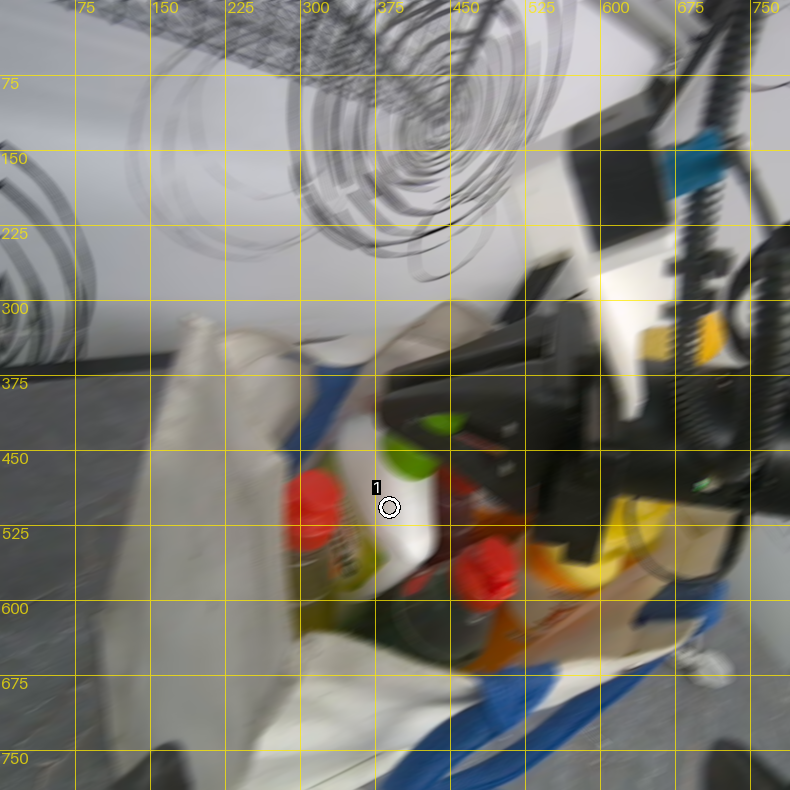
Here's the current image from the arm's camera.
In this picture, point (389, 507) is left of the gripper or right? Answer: left
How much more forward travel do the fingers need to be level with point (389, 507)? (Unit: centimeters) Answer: 16.6 cm
